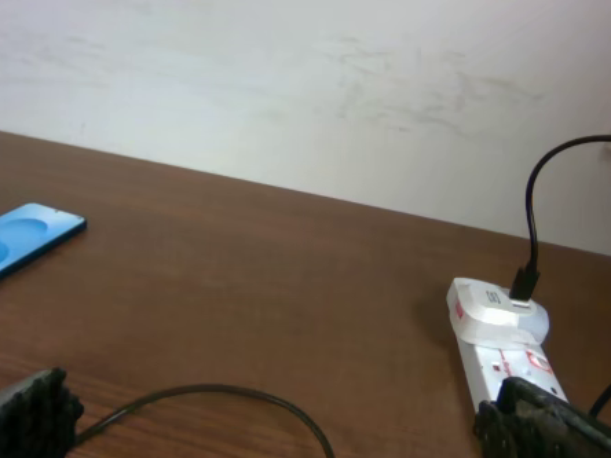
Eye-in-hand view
* **the point at (469, 96) z distance from camera:** 55.8 cm
* **farther one between the point at (295, 18) and the point at (108, 135):** the point at (108, 135)
* **more remote of the point at (431, 70) and the point at (69, 425):** the point at (431, 70)
* **the point at (537, 355) range from camera:** 35.9 cm
* **Euclidean distance the point at (295, 18) to the point at (537, 355):** 43.9 cm
* **measured distance the point at (69, 425) to the point at (469, 96):** 56.7 cm
* **the point at (234, 198) depth (from camera):** 57.6 cm
